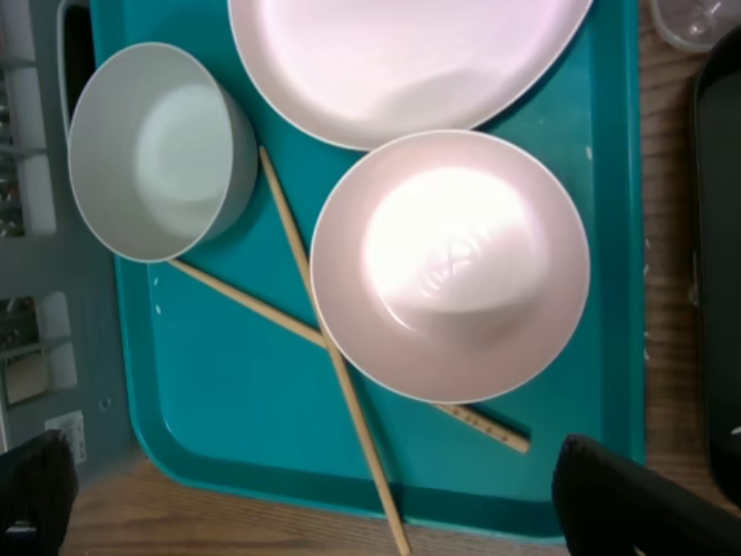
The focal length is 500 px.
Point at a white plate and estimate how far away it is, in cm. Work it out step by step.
Position in the image: (375, 70)
Edges: (249, 74), (541, 74)
Size in the image = 541 - 249 = 292 px
Actual size ≈ 14.9 cm
Distance = focal length * actual size / size in the image = 500 * 14.9 / 292 = 25.5 cm
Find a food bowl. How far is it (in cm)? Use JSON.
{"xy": [451, 260], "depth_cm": 25.8}
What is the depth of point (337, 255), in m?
0.25
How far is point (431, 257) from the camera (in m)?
0.26
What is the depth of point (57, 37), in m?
0.31
